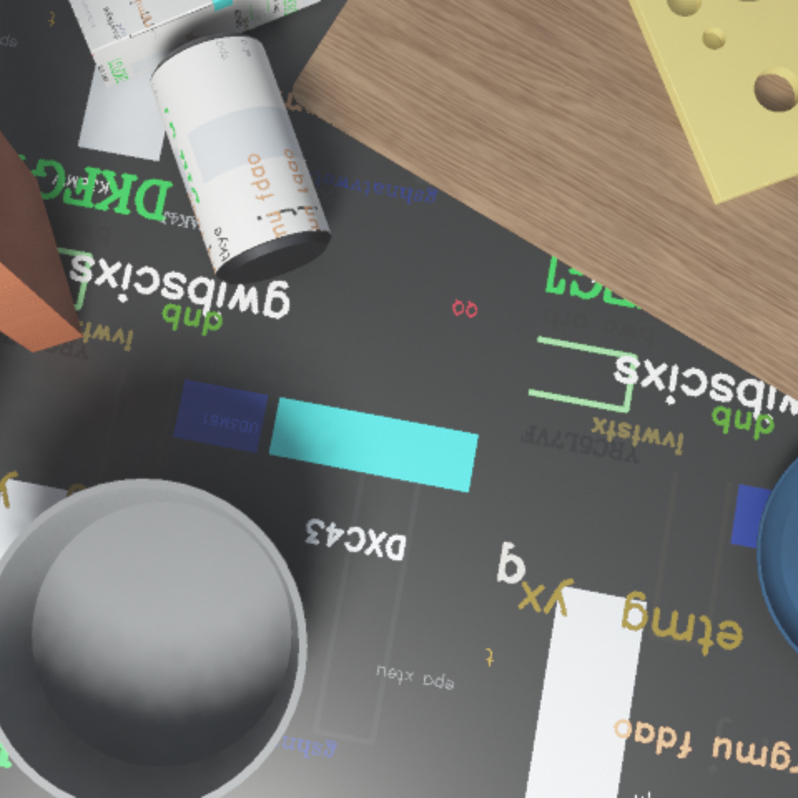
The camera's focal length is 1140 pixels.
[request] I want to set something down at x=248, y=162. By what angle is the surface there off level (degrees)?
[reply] 4°
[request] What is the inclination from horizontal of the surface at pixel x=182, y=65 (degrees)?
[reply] 25°
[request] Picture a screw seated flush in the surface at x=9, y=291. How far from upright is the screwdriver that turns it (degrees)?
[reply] 90°
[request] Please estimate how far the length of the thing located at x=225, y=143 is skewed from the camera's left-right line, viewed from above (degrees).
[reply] 70°
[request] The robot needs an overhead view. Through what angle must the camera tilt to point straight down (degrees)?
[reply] 8°
